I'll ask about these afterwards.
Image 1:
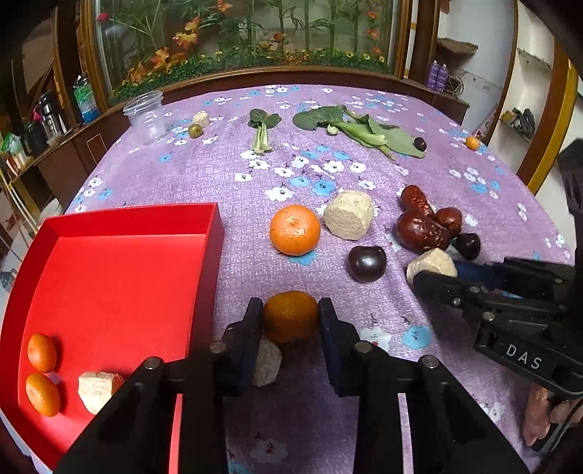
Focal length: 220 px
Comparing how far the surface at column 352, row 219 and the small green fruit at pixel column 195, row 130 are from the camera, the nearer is the surface at column 352, row 219.
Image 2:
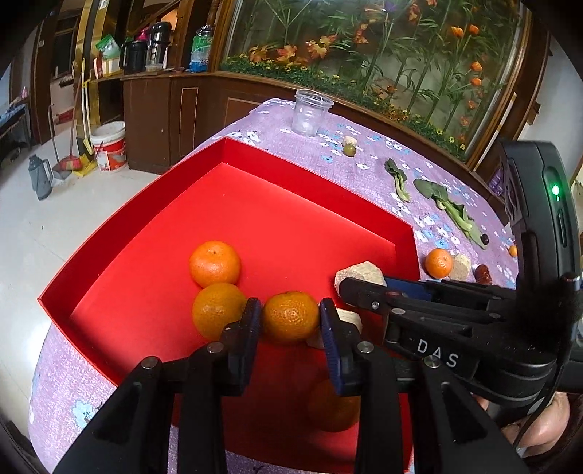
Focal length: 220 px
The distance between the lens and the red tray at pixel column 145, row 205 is 143 mm.
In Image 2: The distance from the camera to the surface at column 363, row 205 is 226 mm.
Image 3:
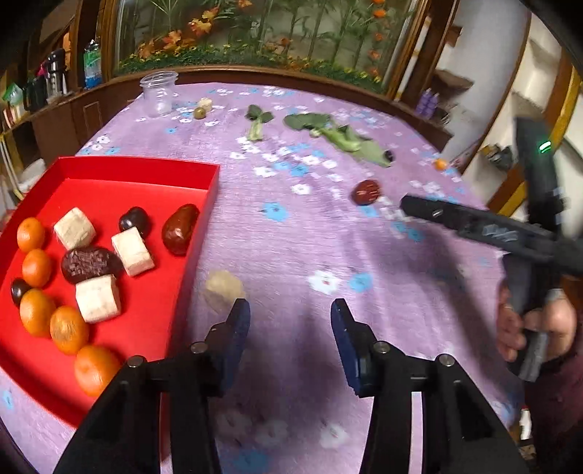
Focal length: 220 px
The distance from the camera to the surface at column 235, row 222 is 201 mm.
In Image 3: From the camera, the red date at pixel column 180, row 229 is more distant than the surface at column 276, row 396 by 30 mm.
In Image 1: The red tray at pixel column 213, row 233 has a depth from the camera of 147 mm.
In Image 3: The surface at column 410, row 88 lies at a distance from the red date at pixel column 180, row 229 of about 1813 mm.
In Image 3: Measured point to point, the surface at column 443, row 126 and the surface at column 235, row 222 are 1868 mm apart.
